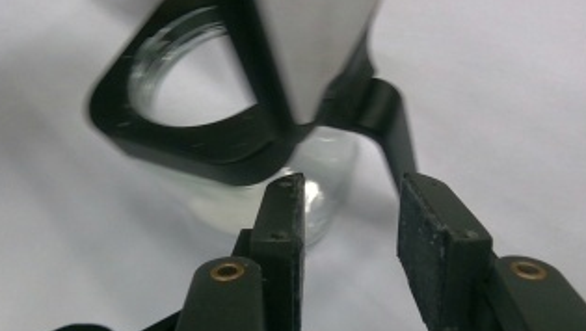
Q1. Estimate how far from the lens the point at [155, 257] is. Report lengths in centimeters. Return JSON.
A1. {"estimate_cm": 20.0}

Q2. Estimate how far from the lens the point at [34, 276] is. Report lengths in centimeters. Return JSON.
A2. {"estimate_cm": 21.4}

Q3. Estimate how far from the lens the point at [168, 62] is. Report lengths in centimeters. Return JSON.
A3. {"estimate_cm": 15.8}

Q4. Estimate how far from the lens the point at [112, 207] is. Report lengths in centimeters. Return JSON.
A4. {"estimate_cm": 22.3}

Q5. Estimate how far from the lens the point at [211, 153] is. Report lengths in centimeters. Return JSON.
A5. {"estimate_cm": 11.4}

